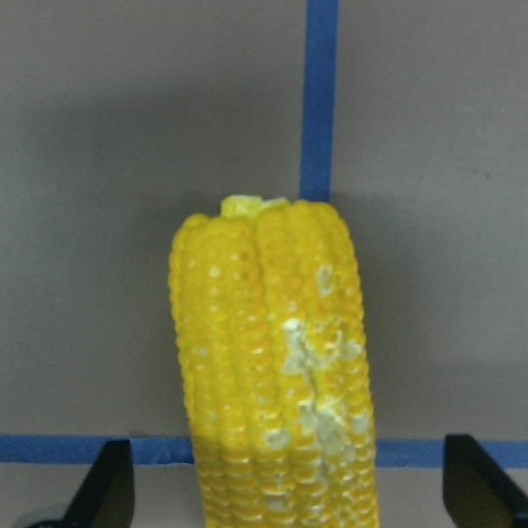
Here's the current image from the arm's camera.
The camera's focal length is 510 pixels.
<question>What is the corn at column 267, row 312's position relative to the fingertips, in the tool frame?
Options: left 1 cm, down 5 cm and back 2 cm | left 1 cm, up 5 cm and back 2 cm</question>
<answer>left 1 cm, up 5 cm and back 2 cm</answer>
